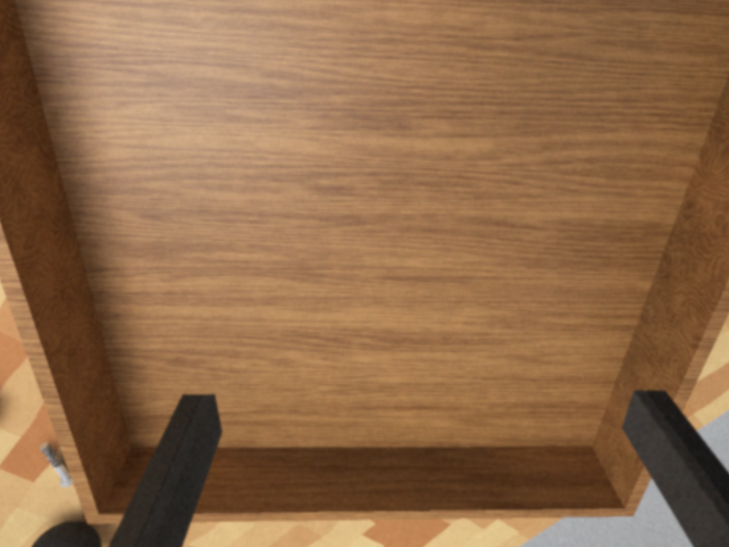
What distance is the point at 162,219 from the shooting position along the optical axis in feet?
0.778

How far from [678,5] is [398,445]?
0.894ft

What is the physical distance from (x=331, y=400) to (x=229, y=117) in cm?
17.0

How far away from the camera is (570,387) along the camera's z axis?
29.6cm

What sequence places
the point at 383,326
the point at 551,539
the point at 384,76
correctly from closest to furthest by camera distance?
1. the point at 384,76
2. the point at 383,326
3. the point at 551,539

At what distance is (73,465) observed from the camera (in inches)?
9.93

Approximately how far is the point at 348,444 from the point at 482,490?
0.086 m

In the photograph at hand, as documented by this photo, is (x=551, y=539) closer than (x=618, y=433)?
No

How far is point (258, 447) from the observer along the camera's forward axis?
0.314 m

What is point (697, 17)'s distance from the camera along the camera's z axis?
198mm

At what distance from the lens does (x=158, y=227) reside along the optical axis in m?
0.239

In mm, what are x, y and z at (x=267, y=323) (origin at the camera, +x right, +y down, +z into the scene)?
(-52, 27, 268)

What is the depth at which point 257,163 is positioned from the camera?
0.225 m

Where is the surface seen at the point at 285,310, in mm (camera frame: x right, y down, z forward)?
(-42, 20, 264)

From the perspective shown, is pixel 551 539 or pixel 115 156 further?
pixel 551 539

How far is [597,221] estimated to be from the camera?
0.795ft

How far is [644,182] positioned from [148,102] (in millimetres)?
230
